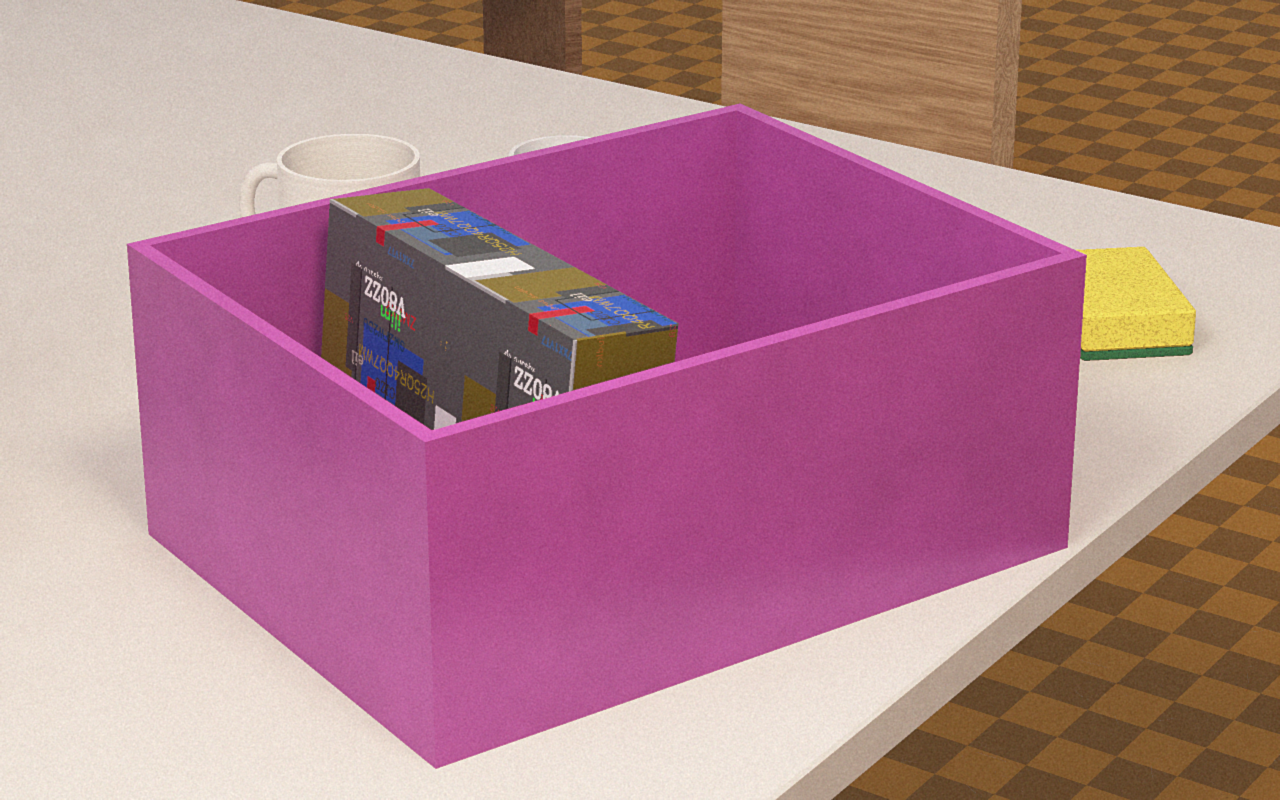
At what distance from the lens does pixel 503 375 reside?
147.9 centimetres

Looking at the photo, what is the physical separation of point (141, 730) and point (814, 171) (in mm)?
523

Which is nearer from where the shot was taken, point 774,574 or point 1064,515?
point 774,574

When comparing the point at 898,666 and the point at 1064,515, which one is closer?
the point at 898,666

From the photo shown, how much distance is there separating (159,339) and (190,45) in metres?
0.928

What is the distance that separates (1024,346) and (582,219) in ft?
0.989

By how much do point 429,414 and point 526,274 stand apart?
94 millimetres

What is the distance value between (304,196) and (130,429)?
0.203m

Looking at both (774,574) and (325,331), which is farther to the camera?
(325,331)

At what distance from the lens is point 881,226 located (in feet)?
5.492

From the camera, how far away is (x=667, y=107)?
2299 millimetres

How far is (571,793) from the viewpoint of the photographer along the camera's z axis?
54.75 inches

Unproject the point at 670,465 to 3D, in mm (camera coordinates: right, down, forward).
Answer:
(15, 31, 1431)

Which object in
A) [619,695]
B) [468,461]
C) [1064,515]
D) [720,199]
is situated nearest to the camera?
[468,461]

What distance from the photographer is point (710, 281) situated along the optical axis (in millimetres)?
1796

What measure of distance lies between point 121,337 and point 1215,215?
29.88 inches

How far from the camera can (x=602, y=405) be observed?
54.88 inches

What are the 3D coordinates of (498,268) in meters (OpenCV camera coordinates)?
(-0.072, -0.066, 1.513)

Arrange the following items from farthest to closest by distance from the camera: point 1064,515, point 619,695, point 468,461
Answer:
point 1064,515
point 619,695
point 468,461

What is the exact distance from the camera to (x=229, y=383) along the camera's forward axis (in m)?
1.500

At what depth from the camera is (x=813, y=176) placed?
1716 millimetres

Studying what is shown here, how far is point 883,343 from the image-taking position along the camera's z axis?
1.486m

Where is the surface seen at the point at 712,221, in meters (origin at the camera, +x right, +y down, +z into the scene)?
(0.043, -0.106, 1.781)
